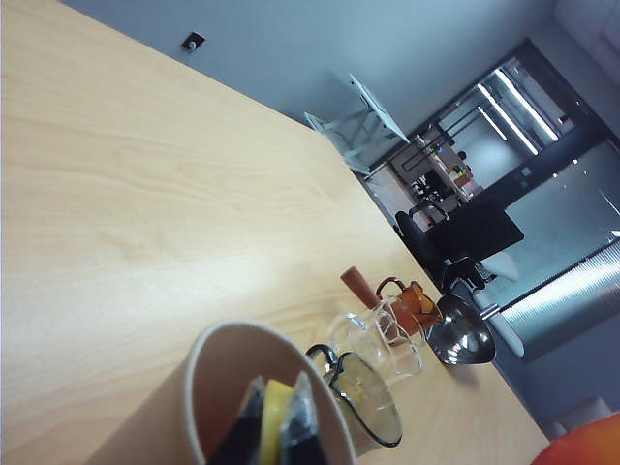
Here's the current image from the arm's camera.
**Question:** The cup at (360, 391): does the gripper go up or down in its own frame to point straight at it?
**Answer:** Down.

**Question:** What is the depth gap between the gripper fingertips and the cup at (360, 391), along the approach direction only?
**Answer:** 0.134 m.

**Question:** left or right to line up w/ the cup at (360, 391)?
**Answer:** Right.

